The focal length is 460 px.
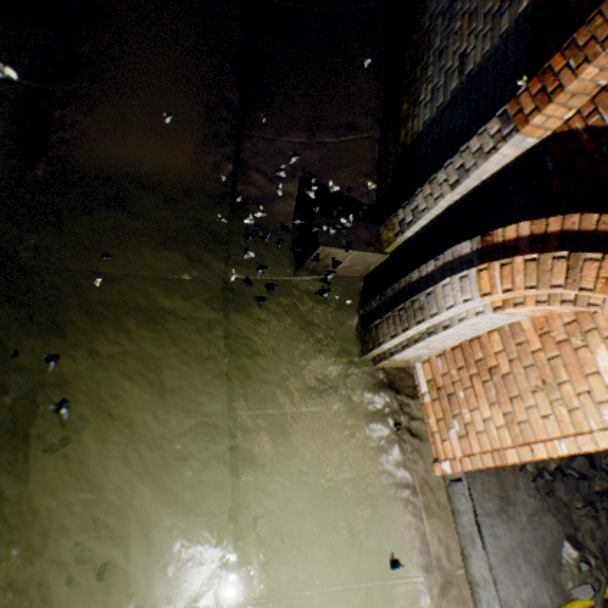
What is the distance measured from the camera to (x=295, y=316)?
440cm

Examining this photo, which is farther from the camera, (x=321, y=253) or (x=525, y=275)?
(x=321, y=253)

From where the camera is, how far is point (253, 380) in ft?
13.2

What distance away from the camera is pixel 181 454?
3650mm

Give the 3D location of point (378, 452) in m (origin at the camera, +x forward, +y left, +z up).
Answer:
(3.98, -0.60, -1.19)

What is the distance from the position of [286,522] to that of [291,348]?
1371mm

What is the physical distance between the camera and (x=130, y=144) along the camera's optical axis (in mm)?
3935

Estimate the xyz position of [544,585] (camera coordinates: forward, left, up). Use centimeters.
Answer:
(411, -191, -224)

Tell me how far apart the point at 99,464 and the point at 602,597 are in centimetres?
418

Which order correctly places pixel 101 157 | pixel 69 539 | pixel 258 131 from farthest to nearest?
pixel 258 131 > pixel 101 157 > pixel 69 539

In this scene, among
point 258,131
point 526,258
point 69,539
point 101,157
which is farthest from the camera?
point 258,131

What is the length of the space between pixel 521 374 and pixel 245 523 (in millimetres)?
2234

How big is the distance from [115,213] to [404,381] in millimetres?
2987

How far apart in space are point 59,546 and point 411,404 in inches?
113

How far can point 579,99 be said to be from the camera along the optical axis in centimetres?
277

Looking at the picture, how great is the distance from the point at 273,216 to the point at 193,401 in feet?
6.17

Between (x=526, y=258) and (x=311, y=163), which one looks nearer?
(x=526, y=258)

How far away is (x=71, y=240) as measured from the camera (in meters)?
3.78

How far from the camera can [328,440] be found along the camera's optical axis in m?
4.01

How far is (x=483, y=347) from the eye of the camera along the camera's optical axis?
368 centimetres

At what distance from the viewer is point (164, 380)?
3.80 metres

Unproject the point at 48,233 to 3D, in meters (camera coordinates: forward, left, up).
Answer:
(3.70, 2.16, 0.60)
